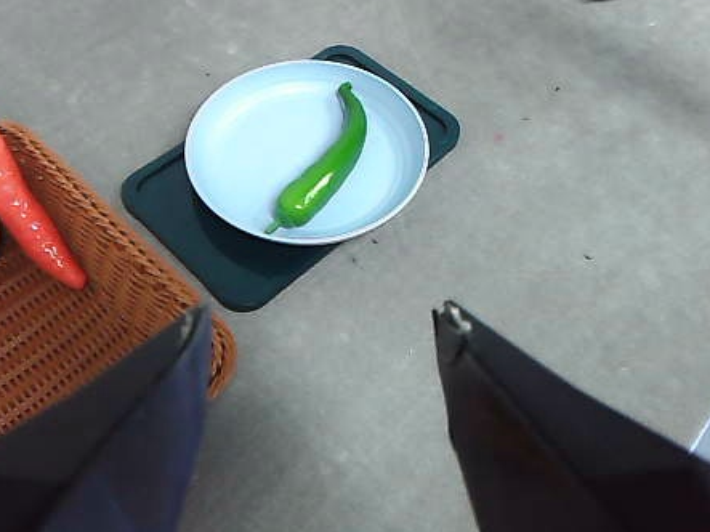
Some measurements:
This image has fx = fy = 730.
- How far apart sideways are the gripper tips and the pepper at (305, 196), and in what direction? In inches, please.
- left 0.7 in
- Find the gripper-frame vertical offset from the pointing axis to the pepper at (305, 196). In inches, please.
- down 5.5 in
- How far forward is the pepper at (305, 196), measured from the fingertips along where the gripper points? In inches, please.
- 16.8 in
